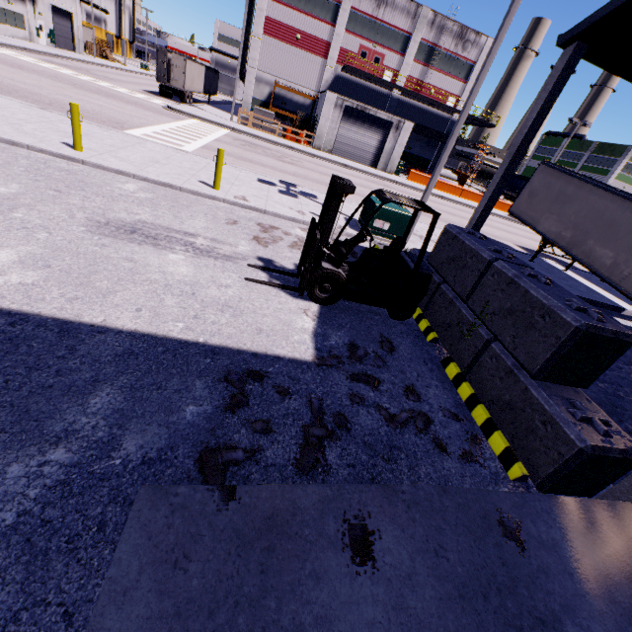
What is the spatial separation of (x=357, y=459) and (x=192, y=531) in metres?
1.79

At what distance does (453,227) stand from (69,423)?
7173 millimetres

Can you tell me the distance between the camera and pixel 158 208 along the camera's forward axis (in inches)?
305

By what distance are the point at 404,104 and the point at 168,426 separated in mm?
44013

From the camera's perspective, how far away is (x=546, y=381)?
4379 mm

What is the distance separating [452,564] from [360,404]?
1966 mm

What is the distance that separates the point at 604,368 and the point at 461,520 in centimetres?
316

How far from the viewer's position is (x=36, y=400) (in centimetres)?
303

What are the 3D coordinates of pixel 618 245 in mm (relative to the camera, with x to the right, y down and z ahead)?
(11464, -2674, 11969)

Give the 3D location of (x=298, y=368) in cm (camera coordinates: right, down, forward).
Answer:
(-25, 75, 448)

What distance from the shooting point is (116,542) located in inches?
92.1

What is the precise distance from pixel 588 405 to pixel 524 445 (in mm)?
1022

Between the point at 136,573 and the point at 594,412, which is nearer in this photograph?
the point at 136,573

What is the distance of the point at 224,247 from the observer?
23.2 feet

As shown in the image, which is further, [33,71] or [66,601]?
[33,71]

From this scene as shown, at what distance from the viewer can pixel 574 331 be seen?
392cm

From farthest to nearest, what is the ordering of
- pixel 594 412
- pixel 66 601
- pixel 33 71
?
pixel 33 71 > pixel 594 412 > pixel 66 601

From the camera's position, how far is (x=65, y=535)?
2289 mm

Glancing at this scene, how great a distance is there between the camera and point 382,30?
3312cm

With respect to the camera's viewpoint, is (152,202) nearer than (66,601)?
No

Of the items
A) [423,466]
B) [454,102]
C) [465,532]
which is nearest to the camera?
[465,532]

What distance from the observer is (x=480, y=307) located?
217 inches

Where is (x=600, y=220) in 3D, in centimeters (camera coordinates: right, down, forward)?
(1152, -385, 1277)
